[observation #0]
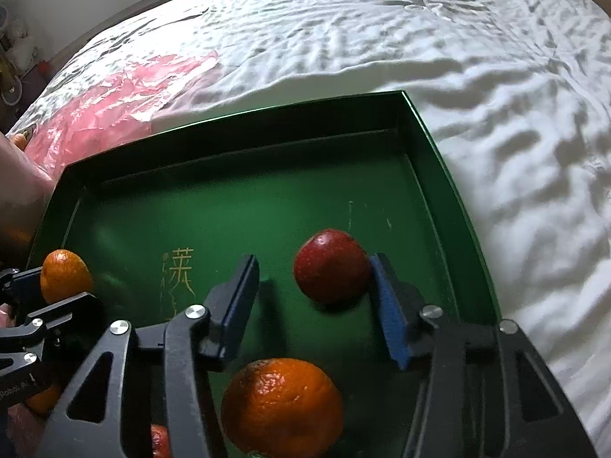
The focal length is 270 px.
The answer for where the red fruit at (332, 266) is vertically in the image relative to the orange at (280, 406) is up.
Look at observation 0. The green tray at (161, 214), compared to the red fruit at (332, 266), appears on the left side in the image.
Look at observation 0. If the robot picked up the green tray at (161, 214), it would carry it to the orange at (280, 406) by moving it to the right in the frame.
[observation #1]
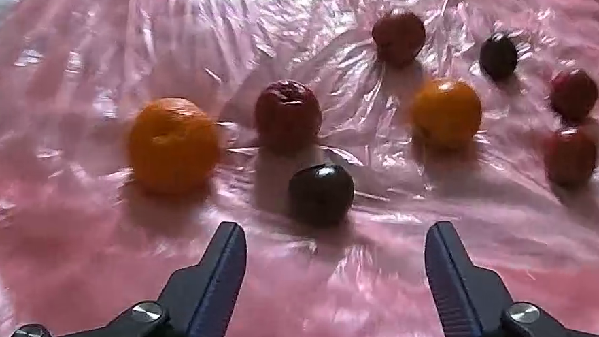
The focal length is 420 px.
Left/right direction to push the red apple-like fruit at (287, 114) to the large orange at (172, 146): left.
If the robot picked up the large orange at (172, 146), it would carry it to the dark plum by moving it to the right in the frame.
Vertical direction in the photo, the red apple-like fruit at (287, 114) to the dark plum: down.
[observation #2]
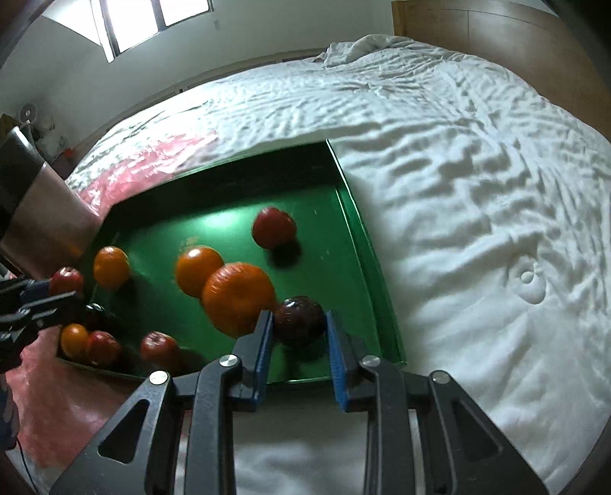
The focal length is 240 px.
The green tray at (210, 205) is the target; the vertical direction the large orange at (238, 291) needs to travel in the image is up.
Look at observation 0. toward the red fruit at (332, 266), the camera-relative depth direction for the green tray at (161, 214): closer
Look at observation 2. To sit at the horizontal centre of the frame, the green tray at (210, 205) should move right.
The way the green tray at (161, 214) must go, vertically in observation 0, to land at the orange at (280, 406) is down.
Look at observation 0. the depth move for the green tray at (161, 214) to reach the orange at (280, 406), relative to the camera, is closer
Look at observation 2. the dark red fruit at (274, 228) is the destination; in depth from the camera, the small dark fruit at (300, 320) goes farther
